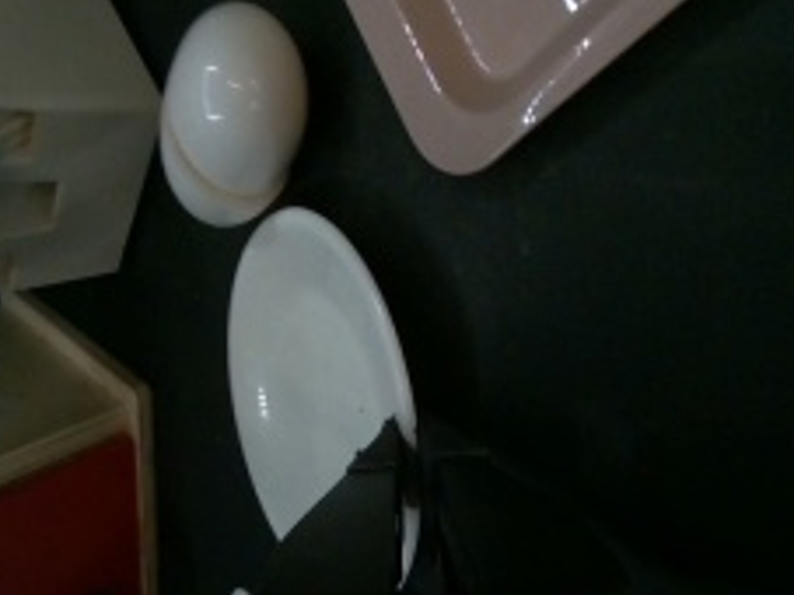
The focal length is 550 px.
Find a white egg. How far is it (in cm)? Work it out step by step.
Position in the image: (236, 106)
Edge pixels: (162, 115), (306, 115)
Size in the image = 306 − 162 = 144 px
Physical size ≈ 4.0 cm
Distance = focal length × physical size / size in the image = 550 × 4.0 / 144 = 15.3 cm
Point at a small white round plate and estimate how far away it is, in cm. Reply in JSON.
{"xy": [316, 358], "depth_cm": 17.1}
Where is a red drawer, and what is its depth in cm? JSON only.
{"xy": [68, 537], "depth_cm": 23.5}
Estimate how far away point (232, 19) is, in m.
0.142
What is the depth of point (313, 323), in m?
0.169
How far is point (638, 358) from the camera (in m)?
0.122
